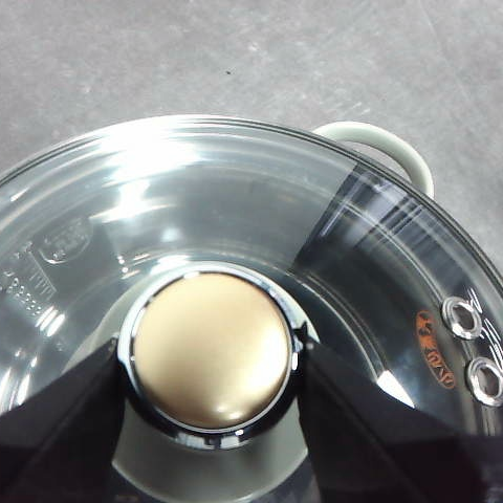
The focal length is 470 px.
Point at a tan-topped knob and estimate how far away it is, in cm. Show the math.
Pixel: (213, 340)
Opposite edges: (212, 272), (212, 429)
Size in the image = 429 − 272 = 157 px
Physical size ≈ 3.6 cm
Distance from the camera = focal length × physical size ÷ size in the image = 470 × 3.6 ÷ 157 = 10.8 cm
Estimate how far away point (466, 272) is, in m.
0.196
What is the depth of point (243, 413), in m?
0.100
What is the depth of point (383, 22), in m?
0.464
